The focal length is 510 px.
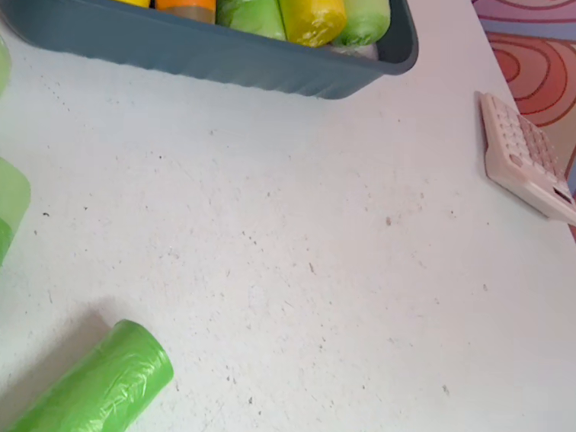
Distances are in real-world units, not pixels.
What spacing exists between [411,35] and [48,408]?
1.290 feet

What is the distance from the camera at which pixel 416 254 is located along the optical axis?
0.497 meters

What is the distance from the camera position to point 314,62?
0.381m

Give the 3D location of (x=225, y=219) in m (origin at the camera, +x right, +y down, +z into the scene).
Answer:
(-0.046, 0.002, 0.368)

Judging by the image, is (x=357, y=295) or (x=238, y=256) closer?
(x=238, y=256)

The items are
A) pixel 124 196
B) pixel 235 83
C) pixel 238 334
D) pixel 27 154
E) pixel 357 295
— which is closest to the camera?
pixel 27 154

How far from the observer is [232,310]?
345 millimetres

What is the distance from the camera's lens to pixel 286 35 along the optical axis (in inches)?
15.81

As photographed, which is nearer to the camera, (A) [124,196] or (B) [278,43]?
(A) [124,196]

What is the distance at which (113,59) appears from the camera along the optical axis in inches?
12.97

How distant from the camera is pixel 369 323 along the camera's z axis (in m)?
0.429

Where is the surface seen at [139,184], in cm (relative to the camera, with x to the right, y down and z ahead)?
(-9.9, -2.0, 32.8)

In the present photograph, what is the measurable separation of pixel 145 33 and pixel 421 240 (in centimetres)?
31.4

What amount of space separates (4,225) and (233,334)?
0.168m

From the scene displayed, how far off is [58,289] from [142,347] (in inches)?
2.46

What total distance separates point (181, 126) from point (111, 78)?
6.0 centimetres

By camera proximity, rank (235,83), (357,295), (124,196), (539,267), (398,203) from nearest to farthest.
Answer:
(124,196), (235,83), (357,295), (398,203), (539,267)

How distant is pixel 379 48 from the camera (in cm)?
48.2

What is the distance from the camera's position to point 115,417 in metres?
0.233

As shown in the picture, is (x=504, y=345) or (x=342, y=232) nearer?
(x=342, y=232)

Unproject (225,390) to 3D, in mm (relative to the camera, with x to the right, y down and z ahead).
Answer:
(-41, 103, 322)

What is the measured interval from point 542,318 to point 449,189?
0.152 m

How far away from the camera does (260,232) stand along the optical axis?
0.386 m
